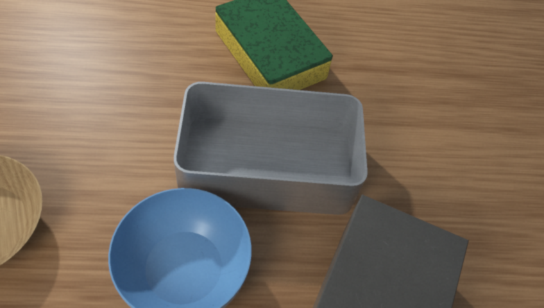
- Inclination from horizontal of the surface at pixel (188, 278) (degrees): 0
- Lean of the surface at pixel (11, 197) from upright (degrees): 90
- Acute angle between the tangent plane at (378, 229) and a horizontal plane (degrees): 0
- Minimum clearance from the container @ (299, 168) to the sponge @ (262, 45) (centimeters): 2
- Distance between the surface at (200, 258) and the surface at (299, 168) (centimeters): 12
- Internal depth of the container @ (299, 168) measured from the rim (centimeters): 5
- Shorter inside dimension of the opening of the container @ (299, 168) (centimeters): 8
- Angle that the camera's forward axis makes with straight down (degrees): 33
